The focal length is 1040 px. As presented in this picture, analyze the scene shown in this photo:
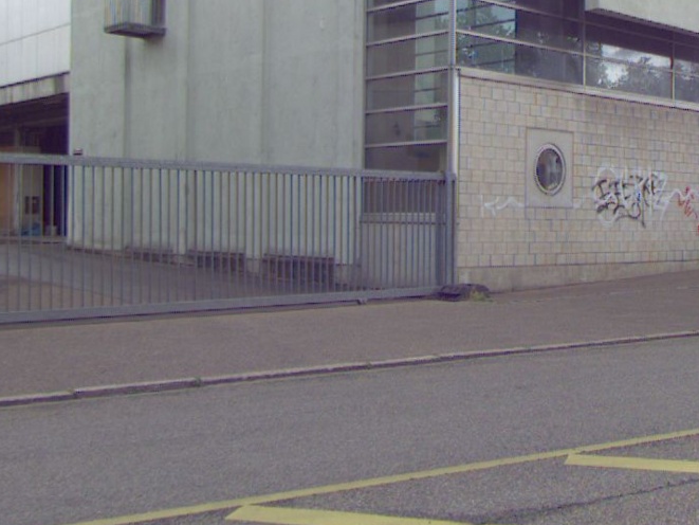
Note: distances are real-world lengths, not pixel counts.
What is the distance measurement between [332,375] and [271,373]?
27.0 inches

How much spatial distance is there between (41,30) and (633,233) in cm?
2080

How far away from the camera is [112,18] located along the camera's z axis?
24226 millimetres

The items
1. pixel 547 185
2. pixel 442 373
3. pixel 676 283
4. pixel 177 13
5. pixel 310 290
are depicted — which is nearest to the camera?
pixel 442 373

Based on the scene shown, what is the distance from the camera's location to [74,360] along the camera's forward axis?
10.1m

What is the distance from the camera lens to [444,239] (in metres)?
17.2

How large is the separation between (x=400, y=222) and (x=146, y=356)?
8.43 meters

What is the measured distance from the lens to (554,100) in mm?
19114

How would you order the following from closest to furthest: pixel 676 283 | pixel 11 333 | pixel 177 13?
pixel 11 333 → pixel 676 283 → pixel 177 13

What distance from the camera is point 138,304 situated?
1377 cm

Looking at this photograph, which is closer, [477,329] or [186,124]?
[477,329]

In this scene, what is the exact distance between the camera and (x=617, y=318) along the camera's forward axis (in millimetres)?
13179

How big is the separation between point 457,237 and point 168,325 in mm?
6593

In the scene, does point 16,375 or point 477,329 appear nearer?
point 16,375

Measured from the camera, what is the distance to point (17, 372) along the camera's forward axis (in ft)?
31.6

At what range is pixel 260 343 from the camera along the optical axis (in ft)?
36.7

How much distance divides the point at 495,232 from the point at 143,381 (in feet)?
32.4

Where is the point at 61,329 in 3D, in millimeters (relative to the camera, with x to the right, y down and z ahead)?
(-3153, 702, 12043)

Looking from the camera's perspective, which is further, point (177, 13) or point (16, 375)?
point (177, 13)

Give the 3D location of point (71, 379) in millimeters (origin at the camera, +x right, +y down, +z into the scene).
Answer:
(-2377, 961, 9379)

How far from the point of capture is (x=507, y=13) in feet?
64.5

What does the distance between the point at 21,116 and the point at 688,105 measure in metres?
26.9

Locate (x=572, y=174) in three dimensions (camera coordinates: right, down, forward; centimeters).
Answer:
(427, -162, 1948)
